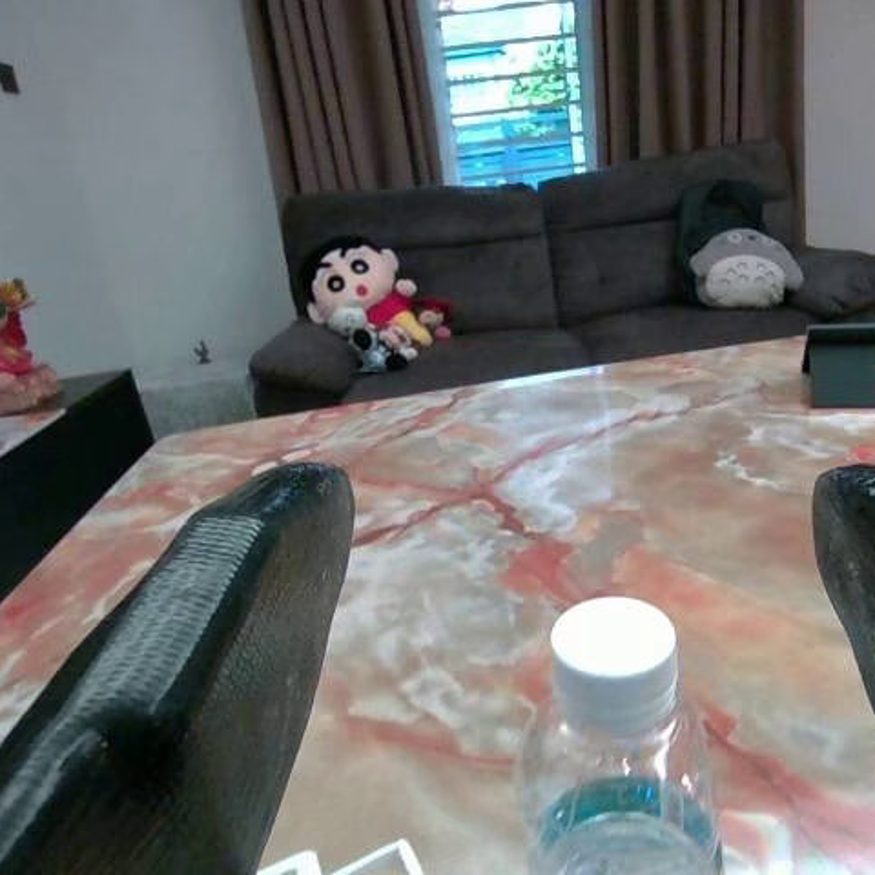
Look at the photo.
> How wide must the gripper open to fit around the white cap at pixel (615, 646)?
2.7 cm
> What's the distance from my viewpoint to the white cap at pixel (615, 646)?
16.8 cm
